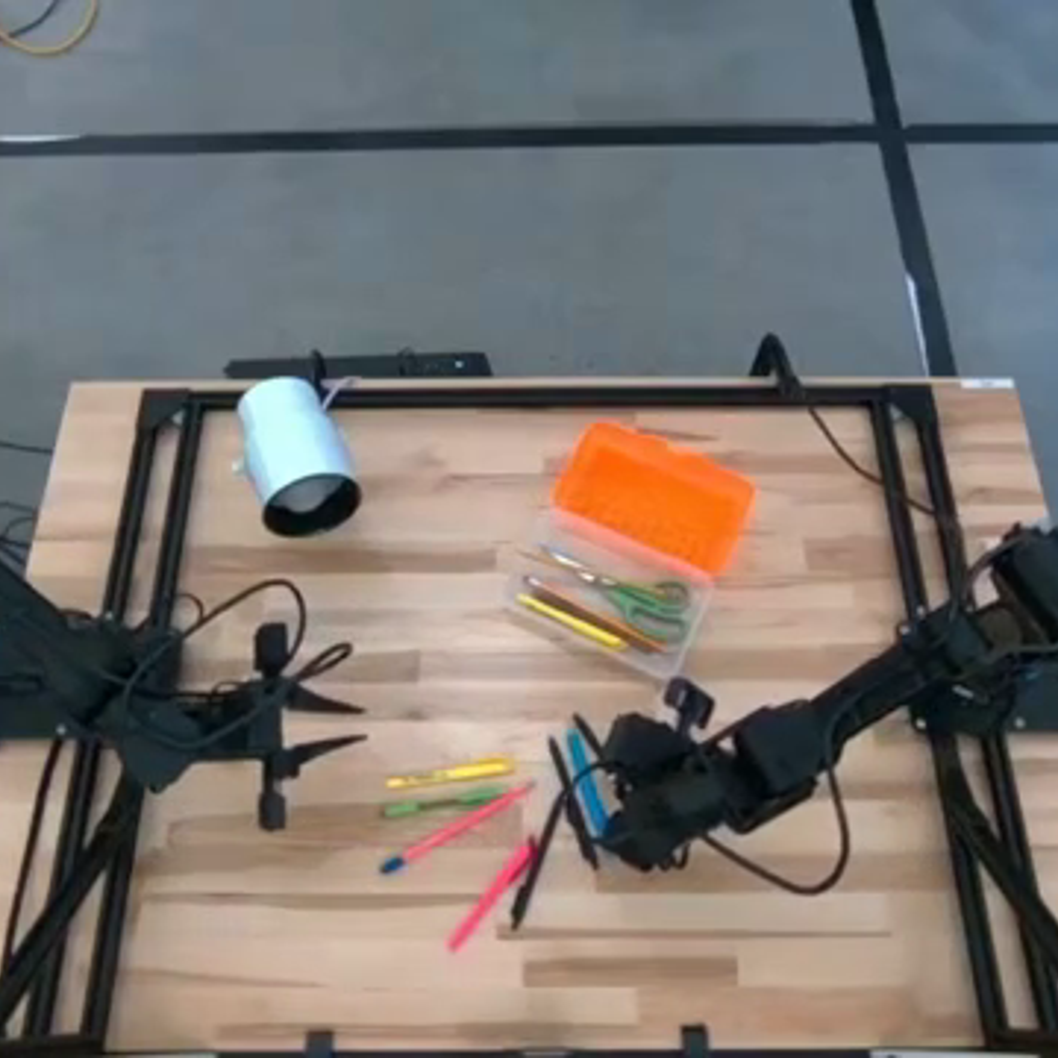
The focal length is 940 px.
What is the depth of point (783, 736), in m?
0.759
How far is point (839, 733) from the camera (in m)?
0.730
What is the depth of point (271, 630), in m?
0.854
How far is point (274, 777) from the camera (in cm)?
82.8
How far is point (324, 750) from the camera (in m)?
0.859
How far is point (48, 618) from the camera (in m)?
0.778
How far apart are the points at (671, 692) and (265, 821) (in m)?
0.401
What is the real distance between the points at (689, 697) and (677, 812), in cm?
19.0
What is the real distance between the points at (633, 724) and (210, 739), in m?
0.380
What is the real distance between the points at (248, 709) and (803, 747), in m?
0.455
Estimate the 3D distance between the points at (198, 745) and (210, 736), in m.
0.012
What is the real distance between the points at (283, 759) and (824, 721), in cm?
46.6
